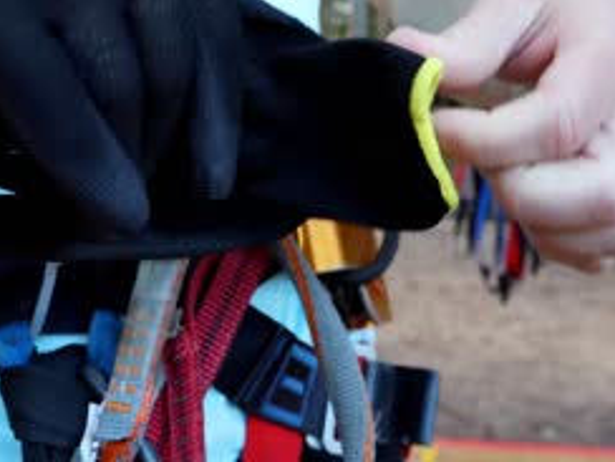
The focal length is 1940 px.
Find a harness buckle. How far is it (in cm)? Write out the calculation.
Position in the image: (281, 385)
Opposite edges: (270, 420), (293, 339)
Size in the image = √((293 − 270)² + (420 − 339)²) = 84 px
Real size ≈ 4.0 cm
Depth = focal length × real size / size in the image = 1940 × 4.0 / 84 = 92.4 cm
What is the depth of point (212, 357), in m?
0.90
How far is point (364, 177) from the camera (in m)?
0.80
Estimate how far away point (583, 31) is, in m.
0.85
